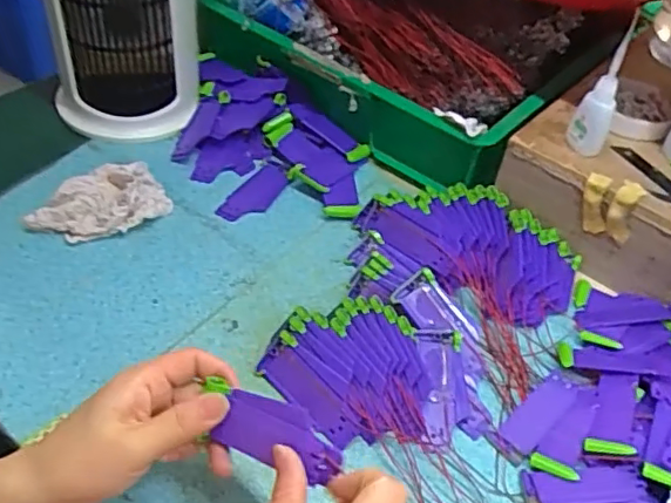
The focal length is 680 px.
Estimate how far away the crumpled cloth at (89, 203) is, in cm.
58.3
